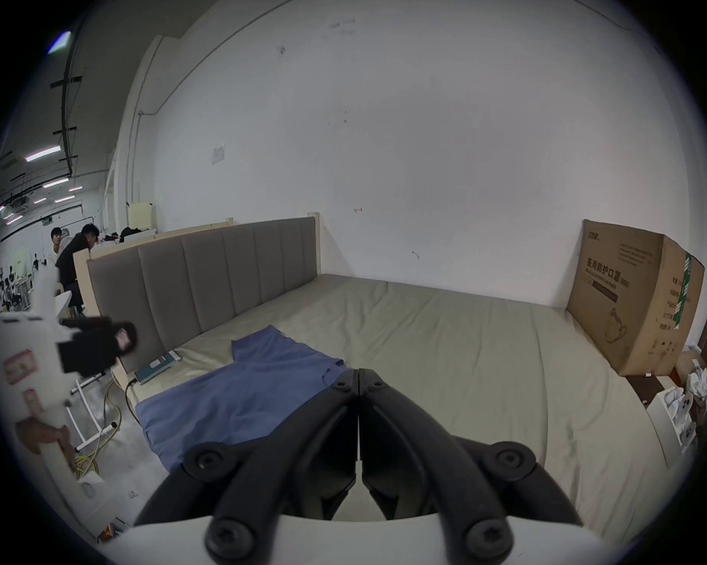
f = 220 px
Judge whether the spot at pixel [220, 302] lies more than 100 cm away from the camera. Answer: Nope.
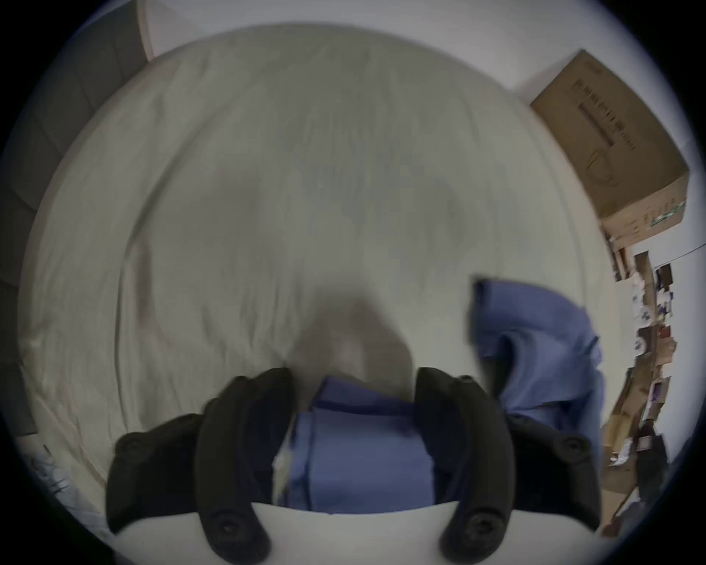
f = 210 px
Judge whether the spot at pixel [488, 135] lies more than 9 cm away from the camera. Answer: Yep.
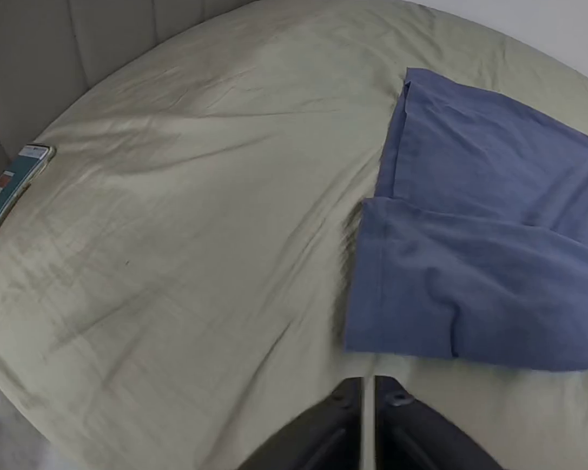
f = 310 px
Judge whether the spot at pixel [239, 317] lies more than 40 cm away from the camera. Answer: Nope.
